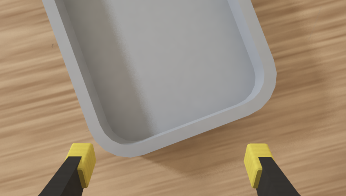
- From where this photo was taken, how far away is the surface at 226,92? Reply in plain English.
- 15.6 centimeters, roughly.
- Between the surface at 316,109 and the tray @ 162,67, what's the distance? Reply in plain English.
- Approximately 9.5 centimeters.
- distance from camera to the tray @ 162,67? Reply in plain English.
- It's roughly 15.7 centimeters from the lens.
